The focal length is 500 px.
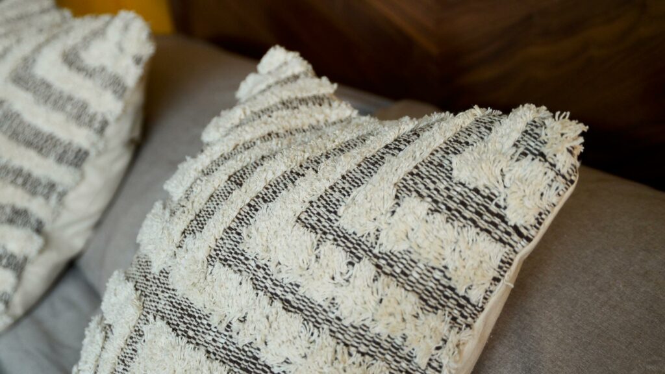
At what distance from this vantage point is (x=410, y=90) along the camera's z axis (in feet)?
2.99

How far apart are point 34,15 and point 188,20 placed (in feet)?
2.00

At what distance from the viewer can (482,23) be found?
739 mm

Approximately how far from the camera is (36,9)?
32.4 inches

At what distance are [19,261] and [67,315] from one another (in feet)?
0.37

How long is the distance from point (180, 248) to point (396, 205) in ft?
0.74

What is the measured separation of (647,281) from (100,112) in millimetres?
678

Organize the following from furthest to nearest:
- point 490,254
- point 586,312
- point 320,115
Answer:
point 320,115
point 586,312
point 490,254

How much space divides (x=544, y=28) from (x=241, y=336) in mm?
564

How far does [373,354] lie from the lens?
15.2 inches

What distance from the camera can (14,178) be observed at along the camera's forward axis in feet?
2.19

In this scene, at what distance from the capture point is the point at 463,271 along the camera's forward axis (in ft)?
1.23

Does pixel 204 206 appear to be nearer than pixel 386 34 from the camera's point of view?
Yes

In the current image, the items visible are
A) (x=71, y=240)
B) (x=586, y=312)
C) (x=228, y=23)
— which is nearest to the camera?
(x=586, y=312)

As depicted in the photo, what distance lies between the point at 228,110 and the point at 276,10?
530mm

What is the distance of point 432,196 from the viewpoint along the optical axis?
0.39 metres

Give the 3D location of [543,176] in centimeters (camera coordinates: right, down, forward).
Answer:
(16, -1, 37)

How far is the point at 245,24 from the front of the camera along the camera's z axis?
1.19 metres

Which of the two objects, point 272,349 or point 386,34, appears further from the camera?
point 386,34

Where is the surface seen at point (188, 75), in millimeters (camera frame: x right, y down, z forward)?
(-253, -196, 878)

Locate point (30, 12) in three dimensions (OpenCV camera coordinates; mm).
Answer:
(-493, -285, 813)

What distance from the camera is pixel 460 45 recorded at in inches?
30.8

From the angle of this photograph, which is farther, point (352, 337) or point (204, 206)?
point (204, 206)
